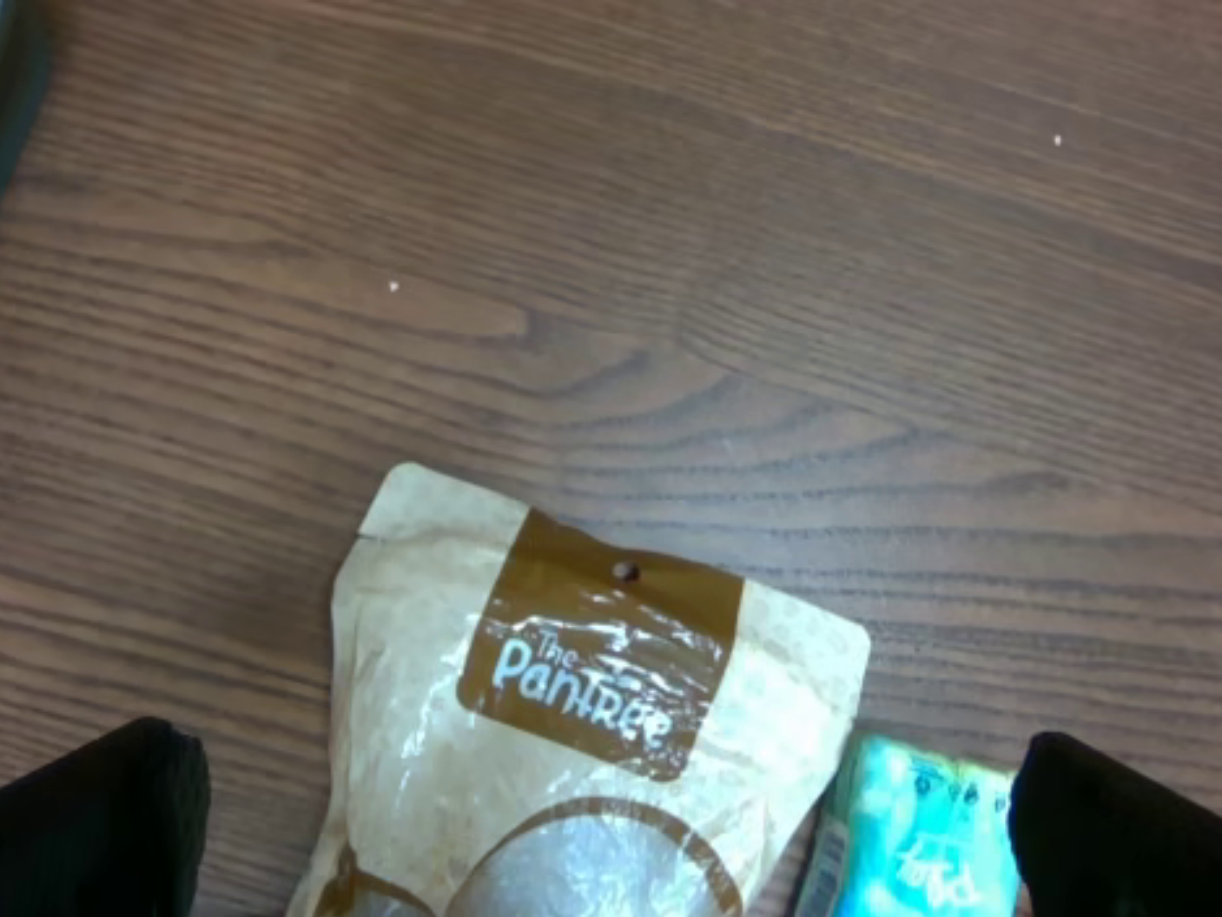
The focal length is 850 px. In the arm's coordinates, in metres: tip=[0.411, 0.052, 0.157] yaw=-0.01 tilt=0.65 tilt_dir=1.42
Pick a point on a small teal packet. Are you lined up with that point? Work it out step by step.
Small teal packet: pixel (915, 876)
Spot straight below the gripper: (545, 687)
Error right in the picture ≈ 0.102 m
Error up in the picture ≈ -0.051 m
Picture right, in the arm's axes = (cos(yaw), sin(yaw)) = (cos(-0.01), sin(-0.01)) = (1.000, -0.010)
Picture up, in the arm's axes = (-sin(yaw), cos(yaw)) = (0.010, 1.000)
Move = error right * picture right + error up * picture up = 0.102 * (1.000, -0.010) + (-0.051) * (0.010, 1.000) = (0.101, -0.052) m
Goal = tip + move = (0.411, 0.052) + (0.101, -0.052) = (0.512, 0.000) m
Distance to move = sqrt(0.101^2 + (-0.052)^2) = 0.114 m
Lined up (within 0.02 m)? 0.114 >= 0.02, so no
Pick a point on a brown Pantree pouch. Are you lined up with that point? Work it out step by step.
Brown Pantree pouch: pixel (595, 699)
Spot straight below the gripper: (545, 687)
Error right in the picture ≈ 0.013 m
Error up in the picture ≈ -0.004 m
Picture right, in the arm's axes = (cos(yaw), sin(yaw)) = (cos(-0.01), sin(-0.01)) = (1.000, -0.010)
Picture up, in the arm's axes = (-sin(yaw), cos(yaw)) = (0.010, 1.000)
Move = error right * picture right + error up * picture up = 0.013 * (1.000, -0.010) + (-0.004) * (0.010, 1.000) = (0.013, -0.004) m
Goal = tip + move = (0.411, 0.052) + (0.013, -0.004) = (0.424, 0.048) m
Distance to move = sqrt(0.013^2 + (-0.004)^2) = 0.014 m
Lined up (within 0.02 m)? 0.014 < 0.02, so yes
